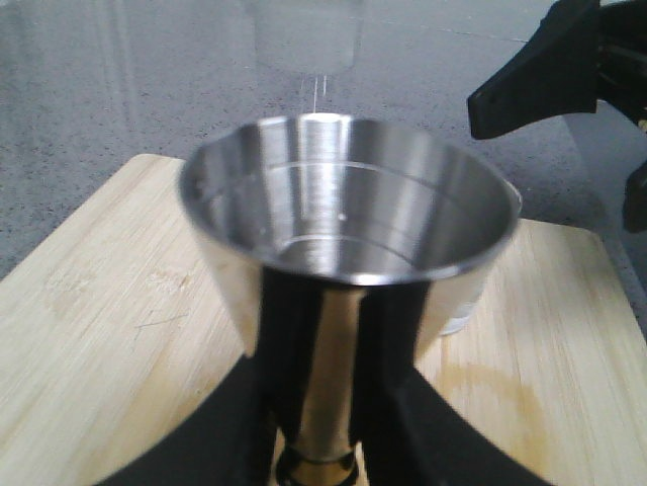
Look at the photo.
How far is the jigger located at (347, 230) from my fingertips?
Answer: Right now, the jigger located at (347, 230) is 1.6 inches from the gripper tips.
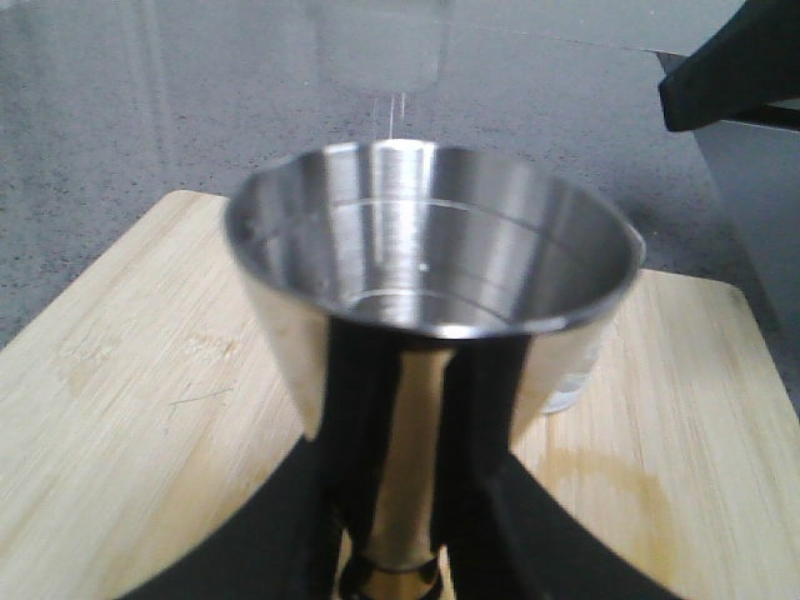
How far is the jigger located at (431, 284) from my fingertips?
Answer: Right now, the jigger located at (431, 284) is 1.5 inches from the gripper tips.
